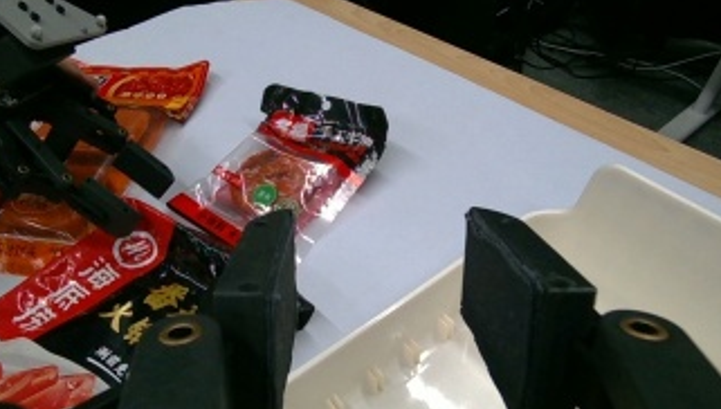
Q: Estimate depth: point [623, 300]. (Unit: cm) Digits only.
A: 26.4
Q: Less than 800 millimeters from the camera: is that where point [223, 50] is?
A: yes
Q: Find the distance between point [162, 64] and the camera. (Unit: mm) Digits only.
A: 503
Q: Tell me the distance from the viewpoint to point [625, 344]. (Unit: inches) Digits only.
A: 2.5
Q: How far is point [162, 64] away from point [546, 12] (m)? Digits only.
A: 1.775
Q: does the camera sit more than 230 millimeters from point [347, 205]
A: yes
